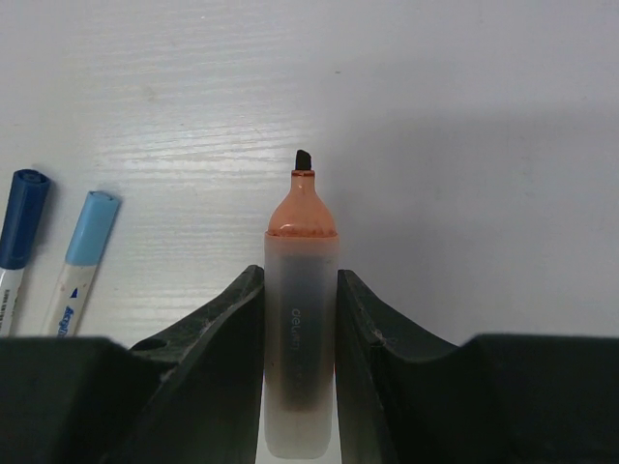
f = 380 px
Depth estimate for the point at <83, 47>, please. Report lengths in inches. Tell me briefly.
The camera sees the point at <83, 47> at a depth of 6.0 in.
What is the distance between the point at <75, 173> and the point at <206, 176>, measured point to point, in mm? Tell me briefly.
The distance separating the point at <75, 173> and the point at <206, 176> is roughly 56 mm.
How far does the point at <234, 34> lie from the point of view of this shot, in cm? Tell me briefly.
In camera coordinates, the point at <234, 34> has a depth of 14.9 cm.
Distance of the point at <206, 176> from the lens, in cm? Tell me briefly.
Relative to the camera, the point at <206, 176> sits at a depth of 15.8 cm.
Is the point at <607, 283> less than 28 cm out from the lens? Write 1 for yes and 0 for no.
1
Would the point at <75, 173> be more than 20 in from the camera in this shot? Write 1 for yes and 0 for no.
0
